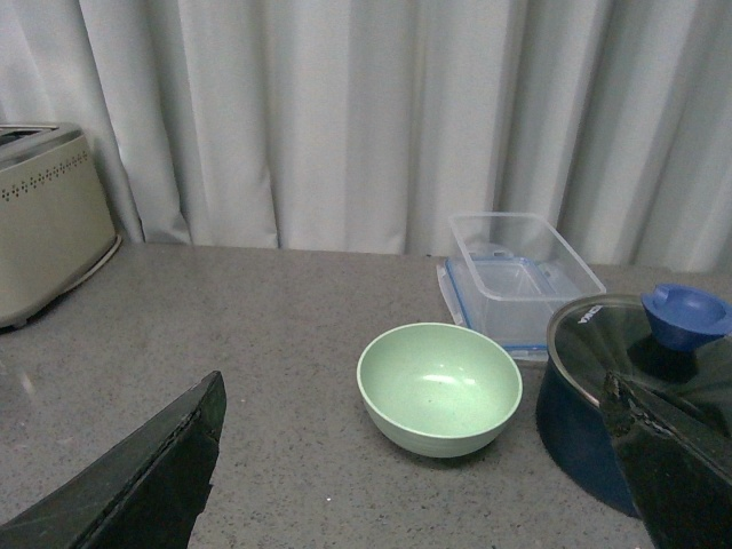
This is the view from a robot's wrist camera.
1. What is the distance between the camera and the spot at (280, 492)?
About 34.8 centimetres.
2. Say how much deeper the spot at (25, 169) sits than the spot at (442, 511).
About 18.0 centimetres.
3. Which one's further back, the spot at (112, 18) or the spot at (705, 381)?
The spot at (112, 18).
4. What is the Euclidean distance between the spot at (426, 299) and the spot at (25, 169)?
About 49.3 centimetres.
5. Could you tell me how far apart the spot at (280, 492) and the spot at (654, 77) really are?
About 61.0 centimetres.
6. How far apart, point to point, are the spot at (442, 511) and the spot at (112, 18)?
About 62.4 centimetres.
